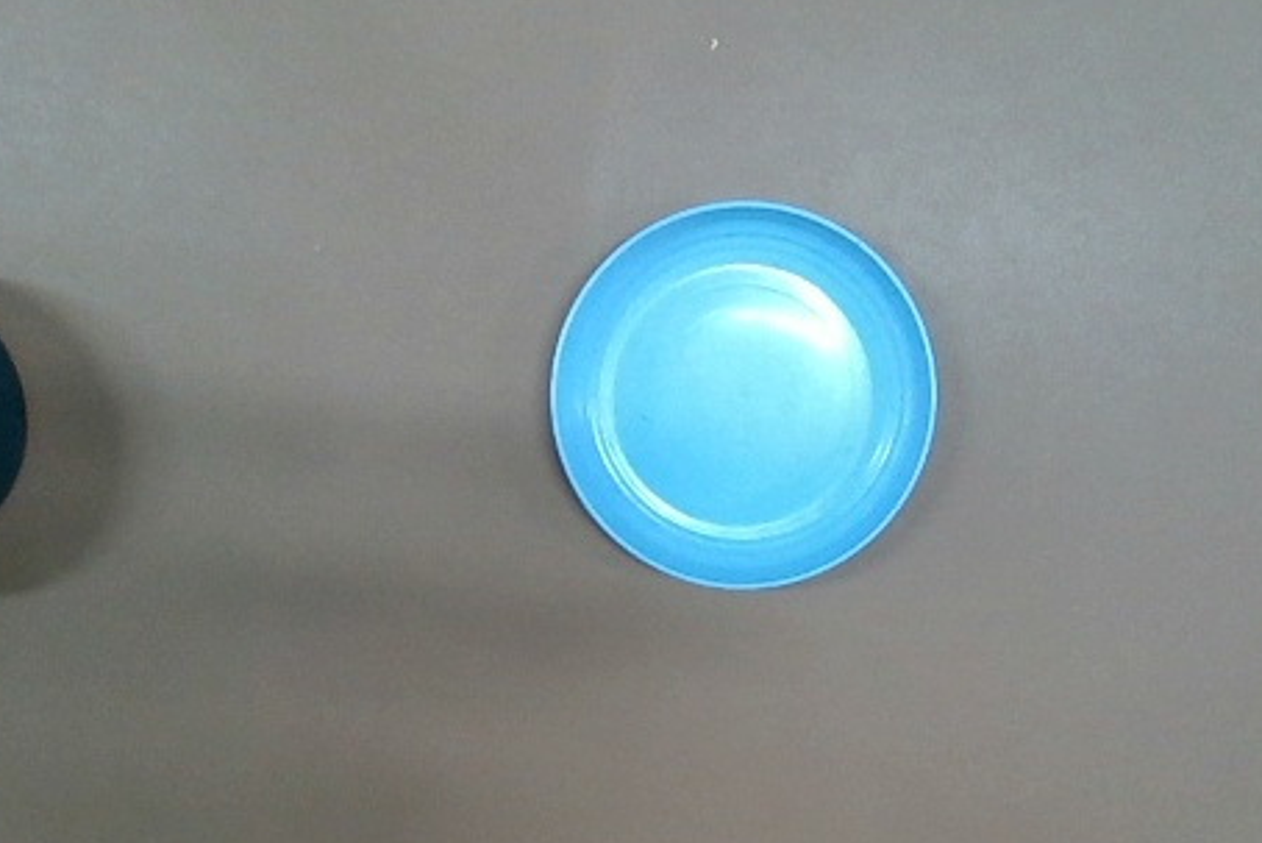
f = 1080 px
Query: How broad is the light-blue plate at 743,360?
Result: 19.9 centimetres
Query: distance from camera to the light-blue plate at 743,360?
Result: 56.5 centimetres
